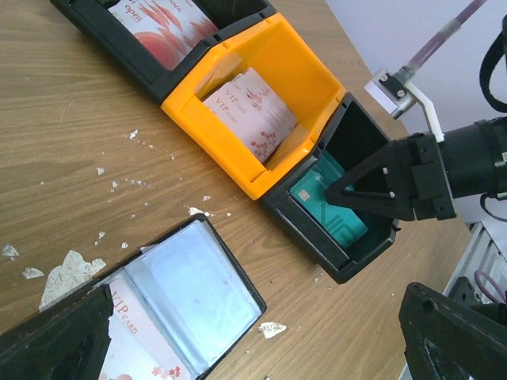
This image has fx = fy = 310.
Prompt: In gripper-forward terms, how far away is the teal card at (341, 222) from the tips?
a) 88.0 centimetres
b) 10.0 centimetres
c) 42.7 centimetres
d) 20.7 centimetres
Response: d

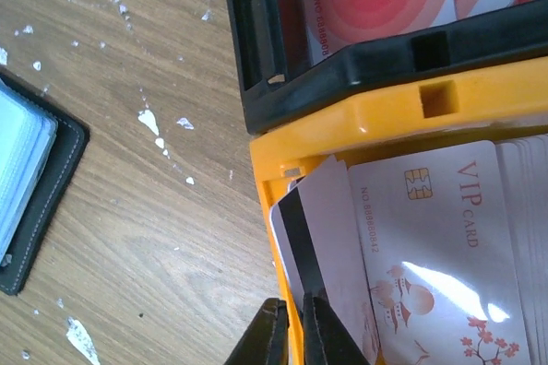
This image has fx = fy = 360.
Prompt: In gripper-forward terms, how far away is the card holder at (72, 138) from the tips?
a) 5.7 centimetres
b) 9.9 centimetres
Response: b

